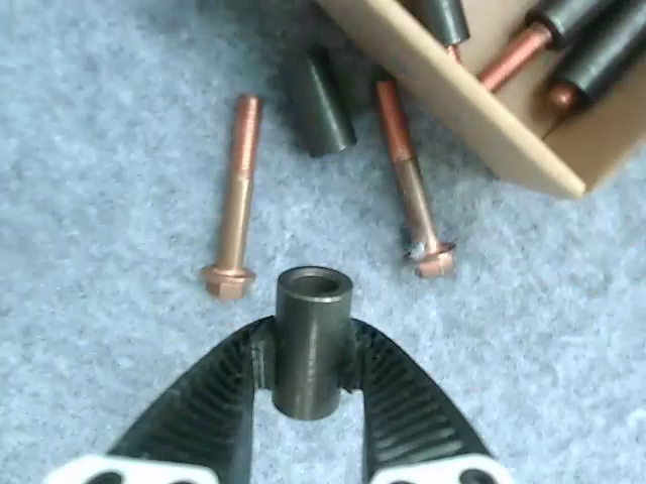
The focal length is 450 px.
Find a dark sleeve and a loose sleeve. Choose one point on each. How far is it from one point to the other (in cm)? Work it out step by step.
Dark sleeve: at (312, 303), depth ~ 10.5 cm
Loose sleeve: at (320, 102), depth ~ 15.2 cm
Difference across the image ~ 6.1 cm
Depth difference = 15.2 - 10.5 = 4.7 cm
Straight-line distance = sqrt(difference across the image**2 + depth difference**2) = sqrt(6.1**2 + 4.7**2) = 7.7 cm
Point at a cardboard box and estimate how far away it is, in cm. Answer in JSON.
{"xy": [474, 96], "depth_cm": 11.8}
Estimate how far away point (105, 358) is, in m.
0.19
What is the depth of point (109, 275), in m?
0.18
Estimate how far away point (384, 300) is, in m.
0.19
